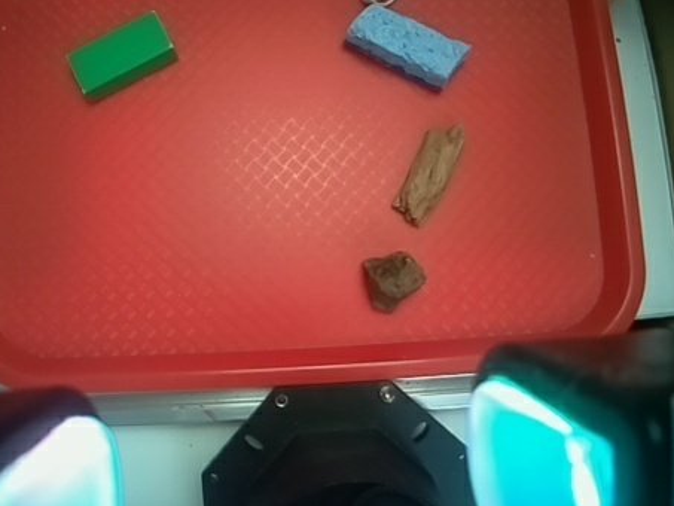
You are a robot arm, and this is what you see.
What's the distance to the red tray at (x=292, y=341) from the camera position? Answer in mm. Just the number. 292
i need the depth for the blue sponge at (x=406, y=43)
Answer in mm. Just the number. 291
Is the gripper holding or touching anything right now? No, nothing
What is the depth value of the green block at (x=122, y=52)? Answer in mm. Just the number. 283
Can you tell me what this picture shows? A few small objects, including a green block, a blue sponge-like piece and two brown pieces, lie spread out on a red tray in front of a robot gripper.
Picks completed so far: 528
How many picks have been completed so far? 528 picks
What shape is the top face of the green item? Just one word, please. Rectangle
